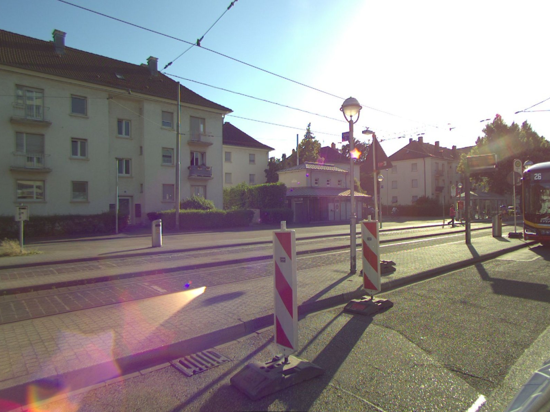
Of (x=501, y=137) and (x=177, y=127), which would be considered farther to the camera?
(x=501, y=137)

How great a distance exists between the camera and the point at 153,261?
10461mm

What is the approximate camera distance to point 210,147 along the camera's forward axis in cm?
3037

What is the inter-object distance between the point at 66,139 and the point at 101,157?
2.41 m

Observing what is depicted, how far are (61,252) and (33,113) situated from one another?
1466 centimetres

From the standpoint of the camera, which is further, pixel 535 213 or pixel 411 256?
pixel 535 213

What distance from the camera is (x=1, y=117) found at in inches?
813

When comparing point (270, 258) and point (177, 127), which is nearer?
point (270, 258)

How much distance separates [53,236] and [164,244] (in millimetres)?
8898

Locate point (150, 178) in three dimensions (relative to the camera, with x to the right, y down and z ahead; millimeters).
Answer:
(-9815, -2097, 26761)

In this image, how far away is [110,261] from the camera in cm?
1063

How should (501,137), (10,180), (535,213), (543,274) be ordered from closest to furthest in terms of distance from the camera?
(543,274) < (535,213) < (10,180) < (501,137)

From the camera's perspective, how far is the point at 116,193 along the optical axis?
25600 millimetres

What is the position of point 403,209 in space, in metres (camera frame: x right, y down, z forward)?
(19.95, 0.48, 53.11)

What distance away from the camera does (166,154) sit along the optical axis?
27900mm

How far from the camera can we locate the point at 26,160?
71.1 ft

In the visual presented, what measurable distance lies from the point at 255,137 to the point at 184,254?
41987 millimetres

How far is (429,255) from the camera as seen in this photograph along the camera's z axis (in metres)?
9.64

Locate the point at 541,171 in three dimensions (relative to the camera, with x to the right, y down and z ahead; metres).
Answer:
(9.98, -1.23, 12.85)

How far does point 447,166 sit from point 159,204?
185ft

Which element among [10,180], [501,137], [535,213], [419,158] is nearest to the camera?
[535,213]

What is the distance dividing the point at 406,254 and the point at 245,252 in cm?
495

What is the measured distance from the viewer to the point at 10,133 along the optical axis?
68.8ft
